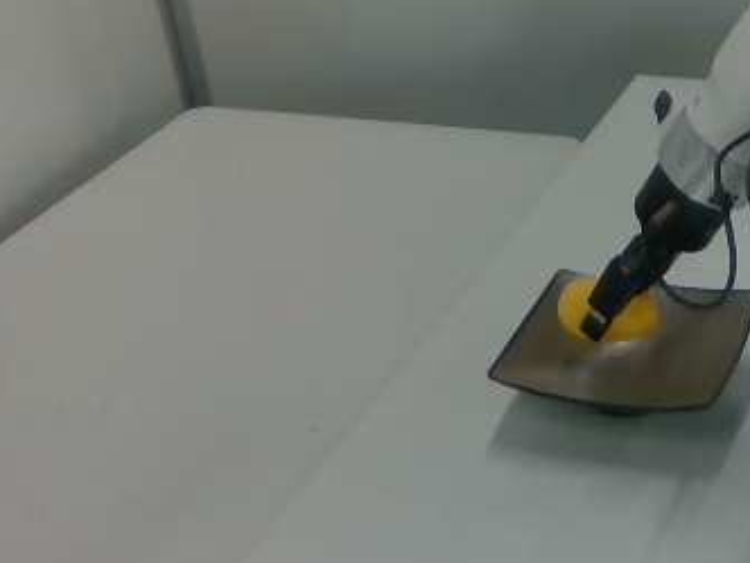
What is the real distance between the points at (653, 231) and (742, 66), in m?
0.17
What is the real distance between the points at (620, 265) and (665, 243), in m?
0.04
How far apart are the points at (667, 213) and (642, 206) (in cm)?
2.7
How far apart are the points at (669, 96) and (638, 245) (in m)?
0.12
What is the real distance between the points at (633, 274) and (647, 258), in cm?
2.5
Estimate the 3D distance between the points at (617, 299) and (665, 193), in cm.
9.9
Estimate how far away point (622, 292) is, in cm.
116.0
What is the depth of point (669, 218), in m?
1.14
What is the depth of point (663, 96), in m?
1.16
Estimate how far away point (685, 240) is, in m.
1.15
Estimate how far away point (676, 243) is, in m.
1.15
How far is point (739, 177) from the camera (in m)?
1.09
